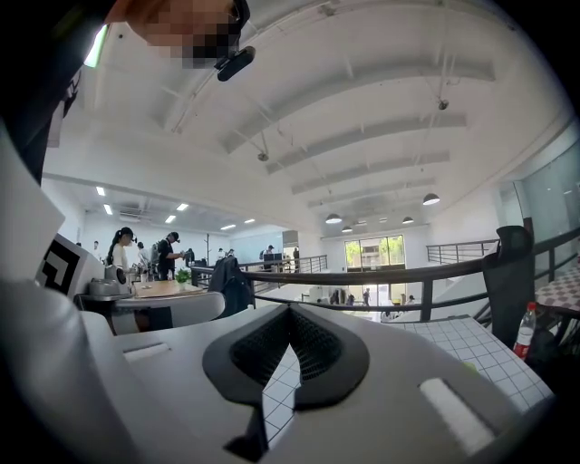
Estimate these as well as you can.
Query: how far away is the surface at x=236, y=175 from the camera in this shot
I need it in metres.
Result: 2.917 metres
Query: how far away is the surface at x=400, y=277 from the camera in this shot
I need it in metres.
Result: 0.645 metres
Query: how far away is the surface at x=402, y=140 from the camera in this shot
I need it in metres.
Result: 2.305 metres
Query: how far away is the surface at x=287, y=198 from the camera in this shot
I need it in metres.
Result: 4.523 metres
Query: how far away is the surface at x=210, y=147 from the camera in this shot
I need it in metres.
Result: 2.273 metres
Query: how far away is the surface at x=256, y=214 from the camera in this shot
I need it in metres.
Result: 3.327 metres
